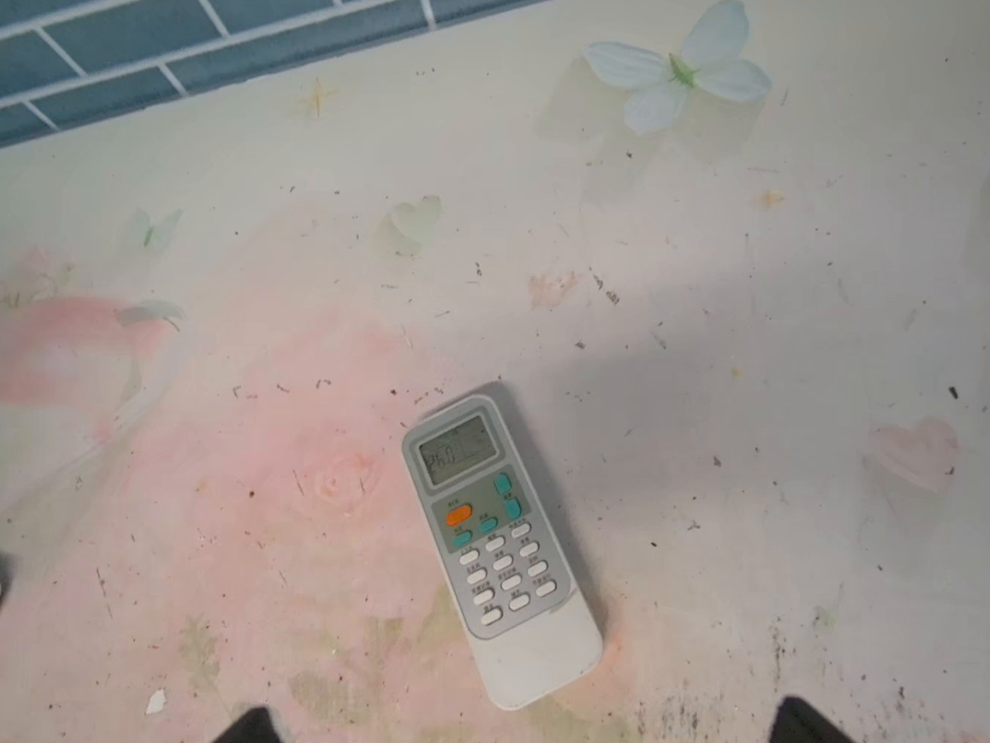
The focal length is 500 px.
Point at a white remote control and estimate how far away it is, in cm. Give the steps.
Pixel: (532, 632)
Edge pixels: (433, 414), (555, 688)
Span in the image = sqrt((555 - 433)^2 + (688 - 414)^2) = 300 px
Physical span: about 13.4 cm
Distance from the camera = focal length * physical span / span in the image = 500 * 13.4 / 300 = 22.3 cm
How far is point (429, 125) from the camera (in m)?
0.340
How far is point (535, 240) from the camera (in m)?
0.300
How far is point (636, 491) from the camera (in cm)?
24.9
